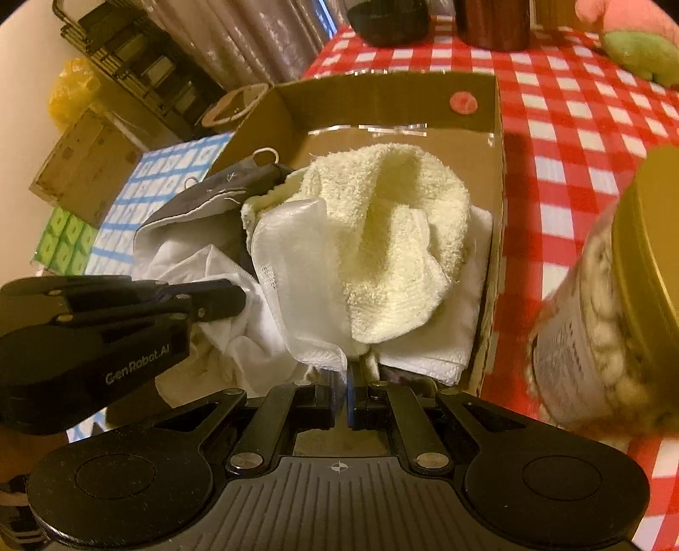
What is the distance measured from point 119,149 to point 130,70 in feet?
2.126

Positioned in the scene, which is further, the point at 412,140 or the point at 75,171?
the point at 75,171

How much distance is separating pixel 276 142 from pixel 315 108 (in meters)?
0.050

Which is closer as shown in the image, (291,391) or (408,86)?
(291,391)

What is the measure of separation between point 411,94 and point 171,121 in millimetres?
1783

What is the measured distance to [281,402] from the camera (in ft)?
0.262

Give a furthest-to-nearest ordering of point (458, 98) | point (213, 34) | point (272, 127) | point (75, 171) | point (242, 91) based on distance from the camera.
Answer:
1. point (242, 91)
2. point (213, 34)
3. point (75, 171)
4. point (272, 127)
5. point (458, 98)

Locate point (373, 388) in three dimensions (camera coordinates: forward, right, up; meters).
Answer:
(0.094, 0.011, -0.030)

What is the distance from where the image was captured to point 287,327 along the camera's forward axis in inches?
4.80

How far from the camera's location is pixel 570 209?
18.6 centimetres

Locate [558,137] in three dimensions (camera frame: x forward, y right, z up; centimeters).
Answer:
(21.3, 20.5, 14.2)

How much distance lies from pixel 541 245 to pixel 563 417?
0.395 feet

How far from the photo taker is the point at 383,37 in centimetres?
33.2

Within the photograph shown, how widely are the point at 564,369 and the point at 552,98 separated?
306 mm

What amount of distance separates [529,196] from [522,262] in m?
0.062

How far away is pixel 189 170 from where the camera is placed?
0.858 m

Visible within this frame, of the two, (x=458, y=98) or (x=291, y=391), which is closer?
(x=291, y=391)

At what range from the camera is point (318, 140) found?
28.9 centimetres

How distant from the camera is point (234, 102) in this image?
149.6 cm

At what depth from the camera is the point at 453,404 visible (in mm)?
77

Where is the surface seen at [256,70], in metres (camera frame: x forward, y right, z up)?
(1.397, -0.438, 1.228)

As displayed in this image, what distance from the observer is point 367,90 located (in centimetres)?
23.7

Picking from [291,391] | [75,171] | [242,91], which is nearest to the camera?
[291,391]
